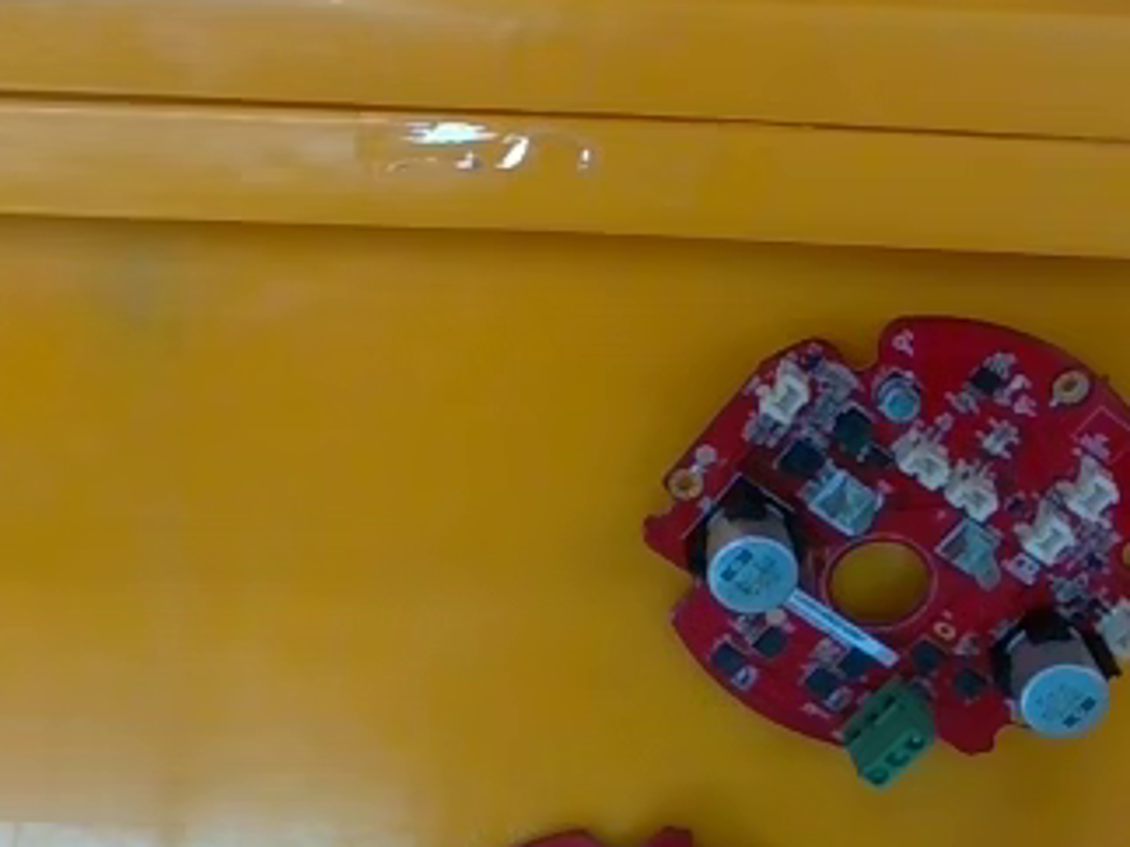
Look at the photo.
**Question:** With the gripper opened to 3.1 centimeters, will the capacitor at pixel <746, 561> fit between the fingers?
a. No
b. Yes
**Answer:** b

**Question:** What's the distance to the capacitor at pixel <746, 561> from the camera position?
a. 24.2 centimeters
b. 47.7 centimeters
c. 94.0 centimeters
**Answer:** a

